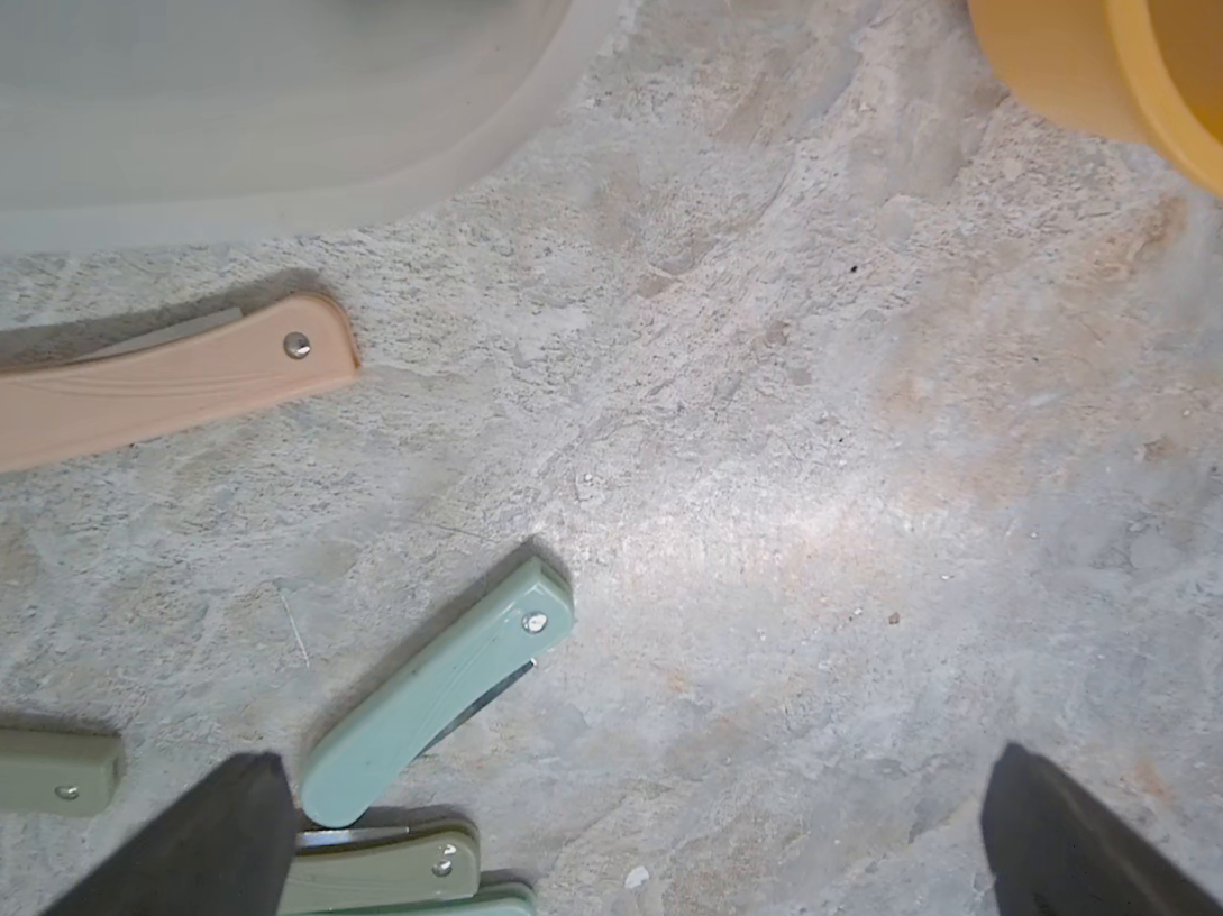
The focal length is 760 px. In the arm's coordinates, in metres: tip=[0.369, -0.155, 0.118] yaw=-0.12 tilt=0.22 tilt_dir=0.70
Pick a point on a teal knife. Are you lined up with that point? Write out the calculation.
Teal knife: at (486, 650)
Going straight down, the gripper lands at: (583, 425)
Offset right in the image ≈ -0.029 m
Offset up in the image ≈ -0.056 m
Image right, in the arm's axes = (cos(yaw), sin(yaw)) = (cos(-0.12), sin(-0.12)) = (0.993, -0.120)
Image up, in the arm's axes = (-sin(yaw), cos(yaw)) = (0.120, 0.993)
Move = offset right · image right + offset up · image up = -0.029 · (0.993, -0.120) + (-0.056) · (0.120, 0.993) = (-0.036, -0.052) m
Target = tip + move = (0.369, -0.155) + (-0.036, -0.052) = (0.333, -0.207) m
Length of the move = √((-0.036)² + (-0.052)²) = 0.063 m
Lined up (within 0.02 m)? 0.063 ≥ 0.02, so no
